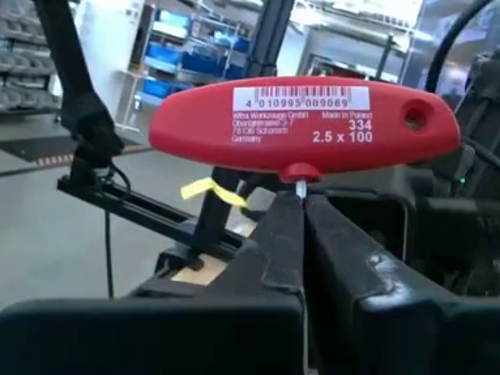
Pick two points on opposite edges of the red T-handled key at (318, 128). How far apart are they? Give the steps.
Actual size ≈ 8.5 cm
Opposite edges: (150, 128), (458, 128)
Size in pixels = 458 - 150 = 308 px
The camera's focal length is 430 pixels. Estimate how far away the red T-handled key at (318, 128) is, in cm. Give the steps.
Depth = focal length × actual size / size in pixels = 430 × 8.5 / 308 = 11.9 cm
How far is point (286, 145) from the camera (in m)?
0.11
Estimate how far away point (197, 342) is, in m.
0.04
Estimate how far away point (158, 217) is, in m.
0.70
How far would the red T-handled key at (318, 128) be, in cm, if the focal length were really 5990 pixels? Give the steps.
Depth = focal length × actual size / size in pixels = 5990 × 8.5 / 308 = 165.3 cm
